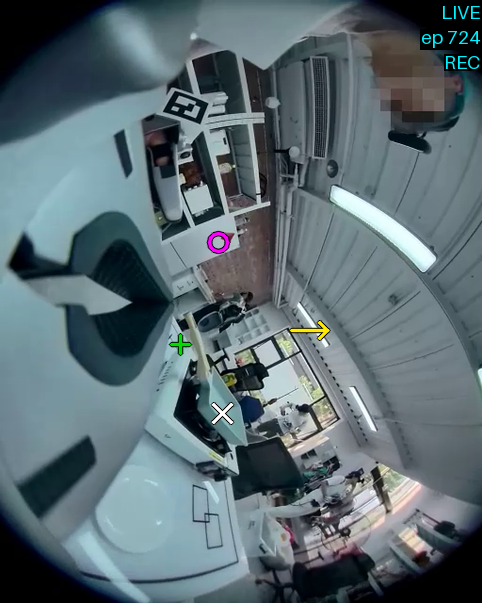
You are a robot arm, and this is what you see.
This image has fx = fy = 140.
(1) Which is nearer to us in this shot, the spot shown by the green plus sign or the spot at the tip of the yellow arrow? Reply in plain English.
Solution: It's the spot shown by the green plus sign.
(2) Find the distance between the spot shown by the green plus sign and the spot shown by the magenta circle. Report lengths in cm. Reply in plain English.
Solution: Roughly 158 cm in a straight line.
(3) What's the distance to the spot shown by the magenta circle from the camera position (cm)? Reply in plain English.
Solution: It's 181 cm away.
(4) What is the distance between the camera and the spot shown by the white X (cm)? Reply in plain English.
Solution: Looks like 37 cm.
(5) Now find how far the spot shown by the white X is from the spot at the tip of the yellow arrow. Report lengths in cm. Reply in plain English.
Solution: That's roughly 356 cm.
